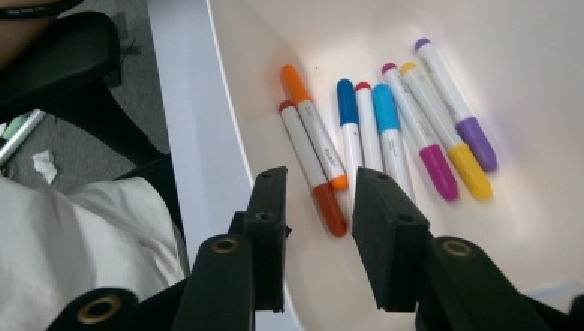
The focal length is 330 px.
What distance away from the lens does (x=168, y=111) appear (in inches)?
13.99

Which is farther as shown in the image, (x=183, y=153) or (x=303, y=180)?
(x=183, y=153)

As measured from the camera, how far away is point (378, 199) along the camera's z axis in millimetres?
86

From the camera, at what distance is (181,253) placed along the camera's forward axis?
1.319 ft

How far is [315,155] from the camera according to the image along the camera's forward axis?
0.287 metres

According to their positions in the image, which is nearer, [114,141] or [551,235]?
[551,235]

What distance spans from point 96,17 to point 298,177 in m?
0.314

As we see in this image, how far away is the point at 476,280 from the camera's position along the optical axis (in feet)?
0.197

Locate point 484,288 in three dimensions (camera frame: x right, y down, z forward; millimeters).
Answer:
(35, 22, 58)

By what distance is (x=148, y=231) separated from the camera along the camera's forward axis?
1.351 feet

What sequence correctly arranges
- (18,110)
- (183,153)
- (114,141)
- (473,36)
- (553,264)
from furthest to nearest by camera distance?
(114,141)
(18,110)
(183,153)
(473,36)
(553,264)

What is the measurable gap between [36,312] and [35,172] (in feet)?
3.833

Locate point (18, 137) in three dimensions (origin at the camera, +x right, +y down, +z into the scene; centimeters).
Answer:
(-106.6, -11.1, 124.8)

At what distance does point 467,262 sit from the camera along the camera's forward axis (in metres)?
0.065

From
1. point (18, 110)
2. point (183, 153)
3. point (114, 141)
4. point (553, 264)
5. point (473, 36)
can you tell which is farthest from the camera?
point (114, 141)

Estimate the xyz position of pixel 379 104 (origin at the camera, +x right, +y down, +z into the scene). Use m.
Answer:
(0.077, -0.054, 0.287)

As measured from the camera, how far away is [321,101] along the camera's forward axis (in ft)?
1.040

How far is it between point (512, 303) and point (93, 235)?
422mm

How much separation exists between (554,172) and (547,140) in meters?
0.024

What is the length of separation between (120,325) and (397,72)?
0.291 metres

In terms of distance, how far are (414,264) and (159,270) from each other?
0.376m

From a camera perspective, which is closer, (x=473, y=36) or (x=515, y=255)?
(x=515, y=255)

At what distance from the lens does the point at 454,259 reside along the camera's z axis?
0.066 meters
